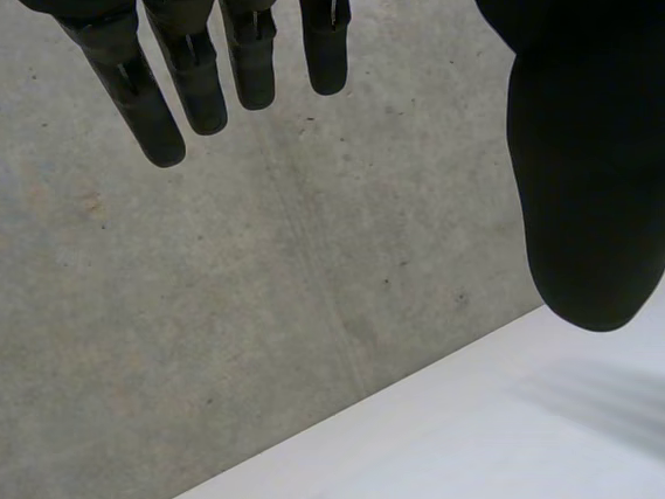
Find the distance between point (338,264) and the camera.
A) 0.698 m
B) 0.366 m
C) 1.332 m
A
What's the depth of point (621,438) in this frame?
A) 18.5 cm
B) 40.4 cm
B
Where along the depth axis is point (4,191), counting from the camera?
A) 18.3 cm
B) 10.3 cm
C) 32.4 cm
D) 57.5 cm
D
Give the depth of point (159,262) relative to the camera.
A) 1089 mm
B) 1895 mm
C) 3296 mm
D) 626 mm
D
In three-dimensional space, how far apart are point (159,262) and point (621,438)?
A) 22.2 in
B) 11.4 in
A
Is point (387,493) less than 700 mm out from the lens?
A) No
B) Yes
B
